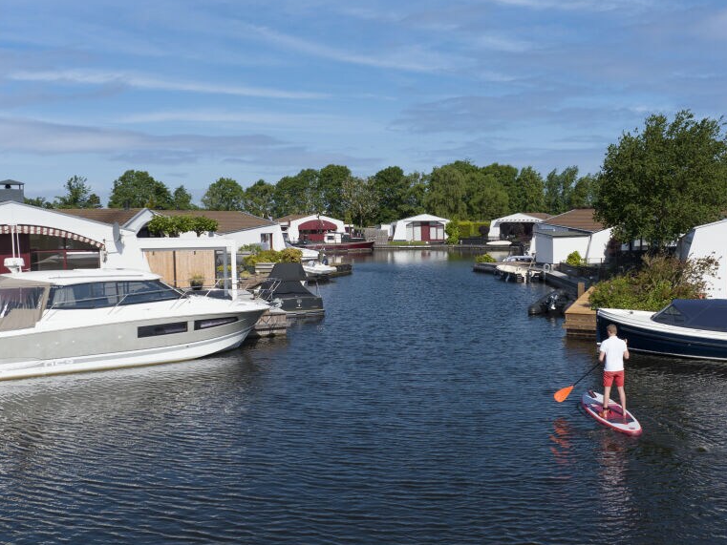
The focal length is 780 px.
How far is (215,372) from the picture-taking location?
27188 mm

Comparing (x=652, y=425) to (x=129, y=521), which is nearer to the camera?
(x=129, y=521)

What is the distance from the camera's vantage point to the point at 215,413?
21369 millimetres

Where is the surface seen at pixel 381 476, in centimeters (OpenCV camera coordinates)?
(37, 412, 1562)

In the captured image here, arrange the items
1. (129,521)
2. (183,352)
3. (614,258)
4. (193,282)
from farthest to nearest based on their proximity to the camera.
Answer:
(614,258)
(193,282)
(183,352)
(129,521)

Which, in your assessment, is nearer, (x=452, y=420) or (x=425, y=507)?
(x=425, y=507)

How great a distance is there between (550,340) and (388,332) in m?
7.45

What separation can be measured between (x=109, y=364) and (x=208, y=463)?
463 inches

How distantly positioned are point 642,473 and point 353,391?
32.7 feet

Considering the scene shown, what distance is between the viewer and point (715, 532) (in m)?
12.4

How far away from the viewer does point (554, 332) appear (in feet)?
115

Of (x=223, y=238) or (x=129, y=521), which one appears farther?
(x=223, y=238)

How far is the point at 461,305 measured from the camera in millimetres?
46307

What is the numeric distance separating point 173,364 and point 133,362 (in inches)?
56.0

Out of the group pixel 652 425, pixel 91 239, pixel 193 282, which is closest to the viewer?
pixel 652 425

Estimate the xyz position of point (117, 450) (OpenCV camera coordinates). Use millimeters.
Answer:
(-5517, 4054, 18094)

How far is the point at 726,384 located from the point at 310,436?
13305 mm

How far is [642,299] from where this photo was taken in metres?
32.5

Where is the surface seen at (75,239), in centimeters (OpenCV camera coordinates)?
(-1237, -141, 3510)

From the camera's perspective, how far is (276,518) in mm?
13689

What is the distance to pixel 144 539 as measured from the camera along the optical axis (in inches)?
513

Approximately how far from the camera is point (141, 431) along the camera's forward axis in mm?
19642

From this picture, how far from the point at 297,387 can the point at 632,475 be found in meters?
11.7
